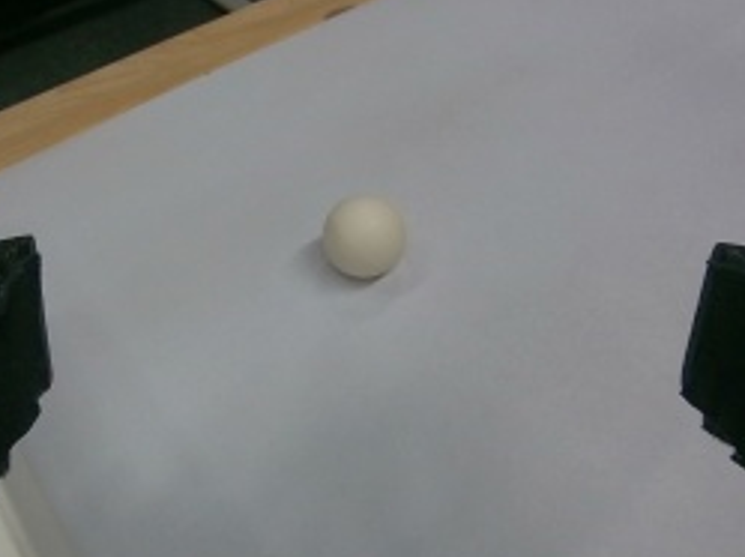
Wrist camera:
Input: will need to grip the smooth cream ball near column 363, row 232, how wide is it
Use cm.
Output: Around 3.8cm.
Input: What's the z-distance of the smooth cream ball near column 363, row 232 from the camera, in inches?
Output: Around 11.9in.
